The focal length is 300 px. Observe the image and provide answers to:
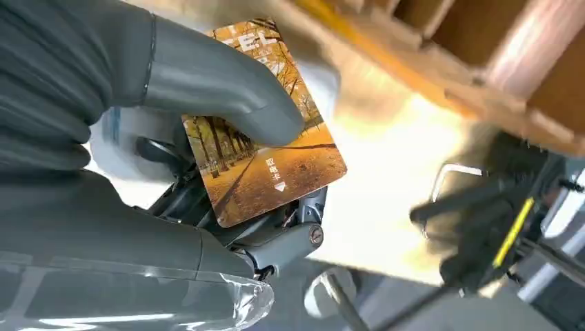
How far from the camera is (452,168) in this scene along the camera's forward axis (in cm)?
28.0

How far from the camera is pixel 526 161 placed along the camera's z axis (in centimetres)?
24.1

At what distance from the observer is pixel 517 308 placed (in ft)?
2.67

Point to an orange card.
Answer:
(266, 152)

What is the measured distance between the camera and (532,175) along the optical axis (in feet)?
0.78

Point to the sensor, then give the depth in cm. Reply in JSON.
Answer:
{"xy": [497, 221], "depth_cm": 26.5}

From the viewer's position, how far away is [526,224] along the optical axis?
10.50 inches

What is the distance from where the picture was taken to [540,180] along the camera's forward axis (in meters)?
0.24

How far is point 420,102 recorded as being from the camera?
234 mm

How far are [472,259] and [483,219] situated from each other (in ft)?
0.15

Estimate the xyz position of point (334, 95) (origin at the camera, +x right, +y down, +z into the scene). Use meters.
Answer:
(0.028, -0.049, 0.204)

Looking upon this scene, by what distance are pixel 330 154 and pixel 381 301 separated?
1.98 metres

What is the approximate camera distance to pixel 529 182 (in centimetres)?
24.0

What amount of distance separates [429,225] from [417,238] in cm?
1.9

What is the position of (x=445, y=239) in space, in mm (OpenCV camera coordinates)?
(173, 82, 336)

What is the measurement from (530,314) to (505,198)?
0.78 meters
